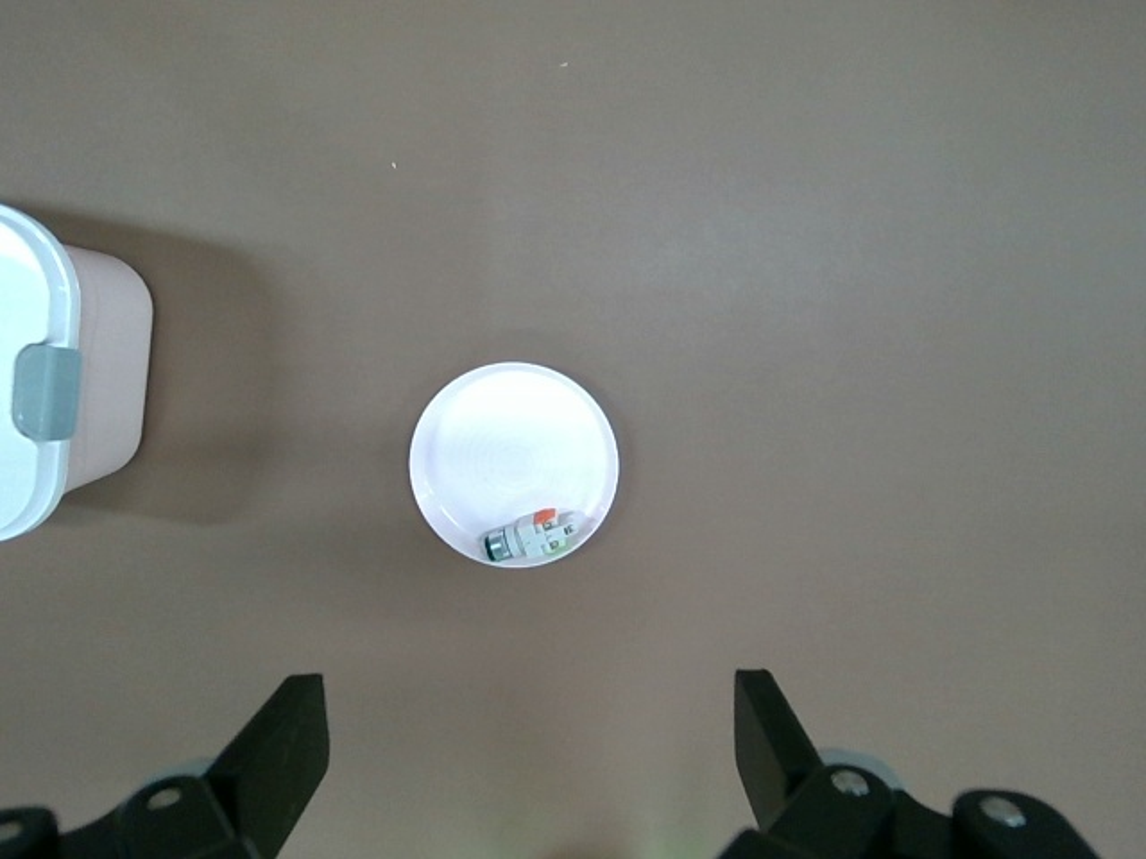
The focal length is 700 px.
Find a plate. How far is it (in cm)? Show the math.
Location: (514, 442)
Edge pixels: (410, 465), (618, 465)
Apparent size = 618 − 410 = 208 px
Actual size ≈ 18.4 cm
Distance = focal length × actual size ÷ apparent size = 700 × 18.4 ÷ 208 = 61.9 cm
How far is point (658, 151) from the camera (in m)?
0.592
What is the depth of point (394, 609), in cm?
65.1
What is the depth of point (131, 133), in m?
0.595
